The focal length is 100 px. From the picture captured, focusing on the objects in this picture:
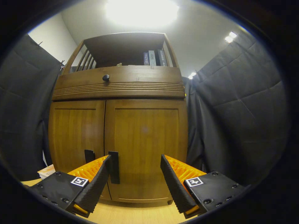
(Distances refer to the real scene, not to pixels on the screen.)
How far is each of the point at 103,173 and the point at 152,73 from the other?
396 mm

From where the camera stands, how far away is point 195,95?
114.9 cm

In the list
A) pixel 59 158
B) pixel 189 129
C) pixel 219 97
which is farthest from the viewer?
pixel 189 129

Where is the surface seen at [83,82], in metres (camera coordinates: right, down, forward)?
(-0.286, -0.152, 0.354)

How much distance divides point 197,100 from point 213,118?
13.76 inches

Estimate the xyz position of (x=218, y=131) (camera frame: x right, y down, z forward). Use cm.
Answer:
(65.1, 19.9, 75.4)

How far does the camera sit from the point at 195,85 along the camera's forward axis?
44.95 inches

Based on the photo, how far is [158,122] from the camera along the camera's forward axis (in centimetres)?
34.6

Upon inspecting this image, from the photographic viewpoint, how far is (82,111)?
1.090 feet

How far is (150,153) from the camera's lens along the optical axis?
0.322m

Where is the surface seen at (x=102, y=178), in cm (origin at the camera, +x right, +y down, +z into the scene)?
(-5.2, 8.9, 8.2)

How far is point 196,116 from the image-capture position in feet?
3.547

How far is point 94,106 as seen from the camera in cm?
34.0

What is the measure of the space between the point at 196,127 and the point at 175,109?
0.835 metres

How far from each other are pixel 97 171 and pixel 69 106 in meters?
0.392

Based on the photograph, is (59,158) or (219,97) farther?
(219,97)

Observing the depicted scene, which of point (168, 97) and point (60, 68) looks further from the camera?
point (60, 68)

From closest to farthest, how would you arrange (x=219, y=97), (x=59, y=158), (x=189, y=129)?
(x=59, y=158) < (x=219, y=97) < (x=189, y=129)

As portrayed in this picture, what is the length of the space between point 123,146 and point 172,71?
1.276ft

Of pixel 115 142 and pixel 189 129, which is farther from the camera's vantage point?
pixel 189 129

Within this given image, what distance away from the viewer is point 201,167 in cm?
80.9

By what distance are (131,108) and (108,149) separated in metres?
0.189

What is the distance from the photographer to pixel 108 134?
0.327 meters
